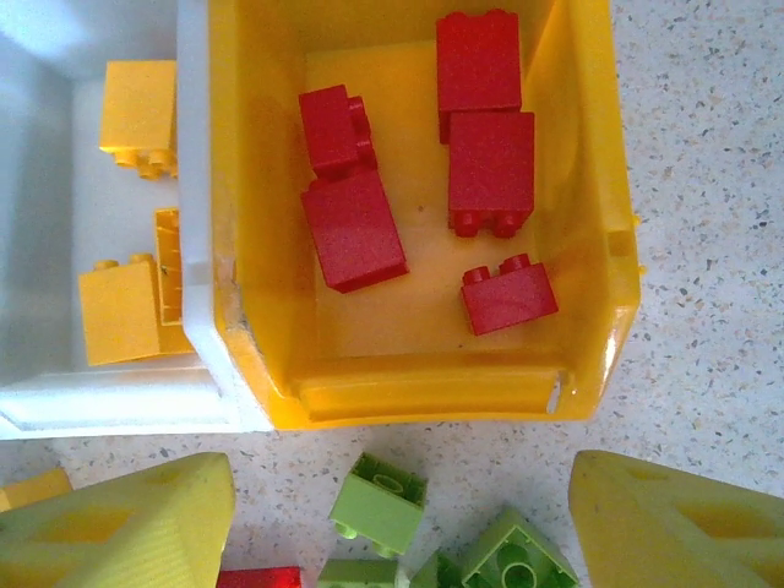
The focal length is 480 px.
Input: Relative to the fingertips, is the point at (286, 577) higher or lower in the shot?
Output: lower
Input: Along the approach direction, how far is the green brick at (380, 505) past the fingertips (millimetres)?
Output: 58 mm
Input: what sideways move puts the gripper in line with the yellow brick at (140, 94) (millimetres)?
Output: left by 108 mm
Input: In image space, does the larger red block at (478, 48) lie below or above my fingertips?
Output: above
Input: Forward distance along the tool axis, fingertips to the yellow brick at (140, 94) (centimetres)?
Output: 15 cm
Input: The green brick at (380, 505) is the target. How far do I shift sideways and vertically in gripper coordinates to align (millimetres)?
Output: left by 7 mm / down by 76 mm
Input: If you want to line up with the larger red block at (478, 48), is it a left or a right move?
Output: right
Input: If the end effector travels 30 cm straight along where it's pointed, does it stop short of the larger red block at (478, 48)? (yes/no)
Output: no
